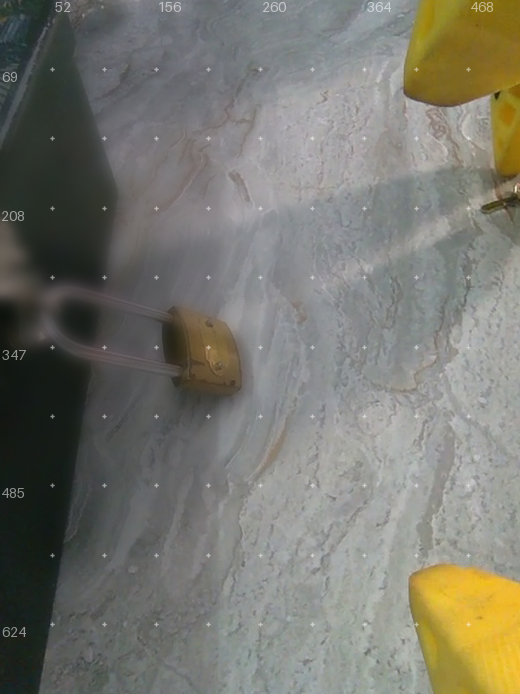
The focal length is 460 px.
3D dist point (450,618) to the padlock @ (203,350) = 10.7 cm
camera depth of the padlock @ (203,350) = 16.0 cm
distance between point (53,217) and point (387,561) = 15.3 cm
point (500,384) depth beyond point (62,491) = 2.8 cm
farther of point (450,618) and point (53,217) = point (53,217)
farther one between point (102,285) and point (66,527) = point (102,285)
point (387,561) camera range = 14.6 cm
